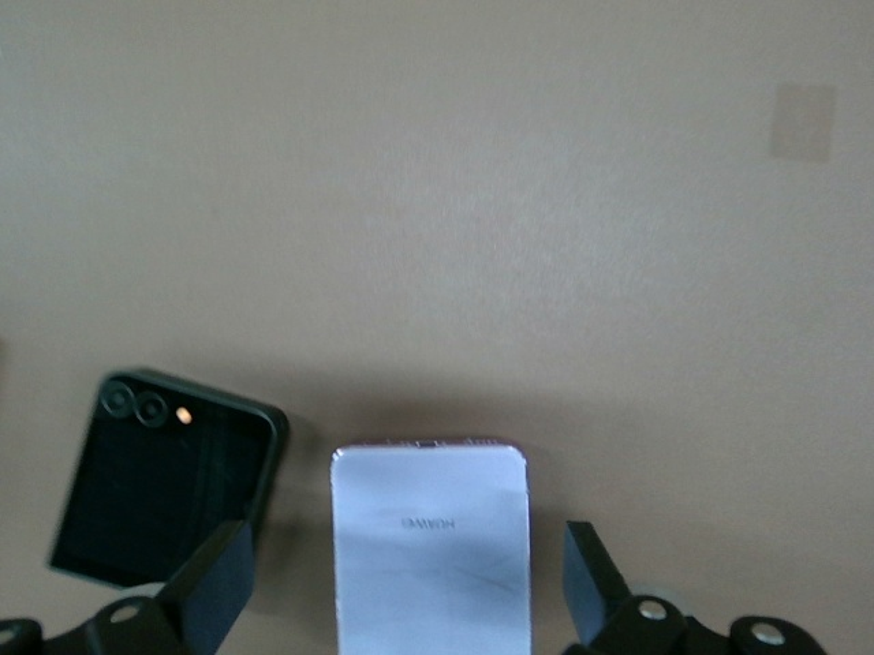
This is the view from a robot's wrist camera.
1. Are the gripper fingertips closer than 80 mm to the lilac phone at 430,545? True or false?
true
